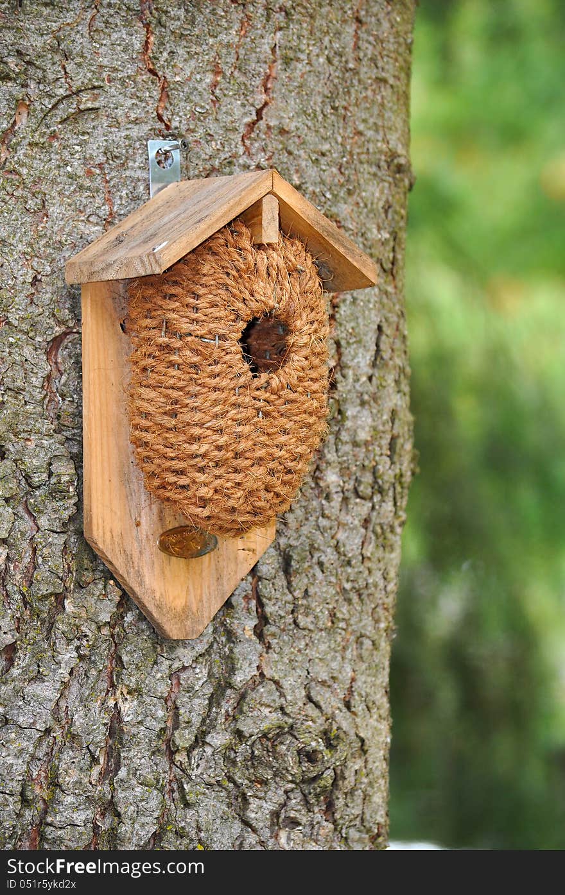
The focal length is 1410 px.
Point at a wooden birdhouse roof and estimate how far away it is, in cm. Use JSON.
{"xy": [210, 215], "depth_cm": 75.8}
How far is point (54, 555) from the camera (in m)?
0.842
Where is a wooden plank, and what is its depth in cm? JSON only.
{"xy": [128, 496], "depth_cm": 83.1}
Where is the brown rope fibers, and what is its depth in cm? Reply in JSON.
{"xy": [230, 378], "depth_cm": 78.3}
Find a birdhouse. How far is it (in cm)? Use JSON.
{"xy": [202, 381], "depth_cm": 78.0}
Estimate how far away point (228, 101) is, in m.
0.888
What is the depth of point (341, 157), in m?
0.935
